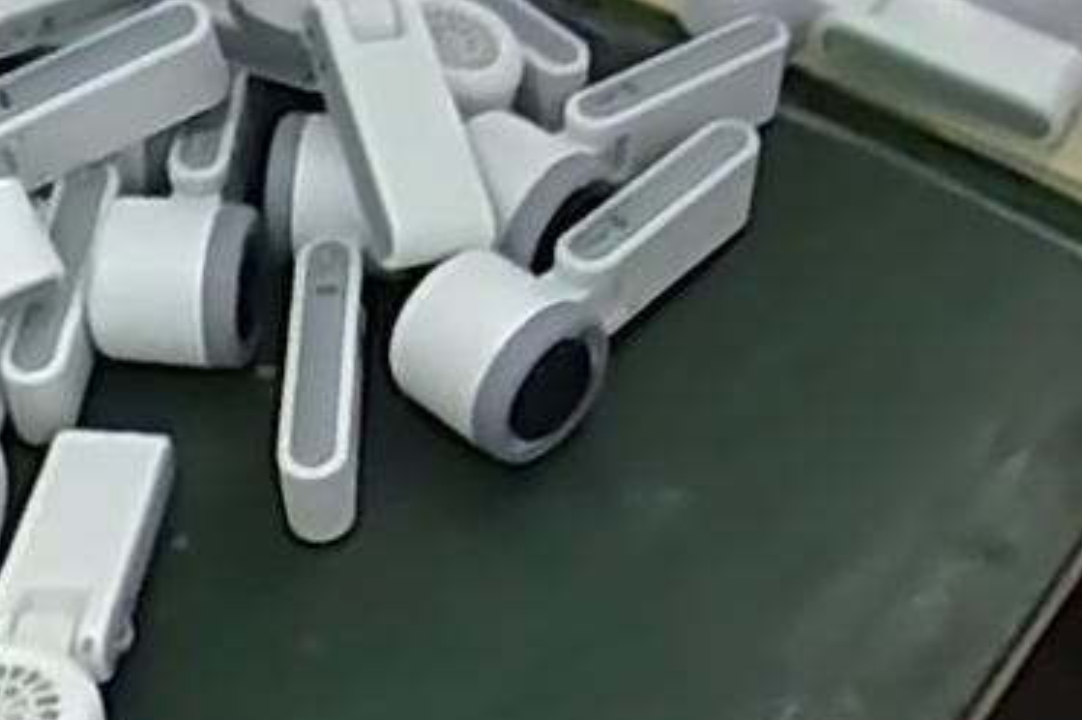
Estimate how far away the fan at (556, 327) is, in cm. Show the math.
Endpoints: (741, 121), (470, 444)
True size ≈ 14.9 cm
Size in the image = √((741 - 470)² + (444 - 121)²) = 422 px
Focal length ≈ 1880 px
Depth = focal length × true size / size in the image = 1880 × 14.9 / 422 = 66.4 cm
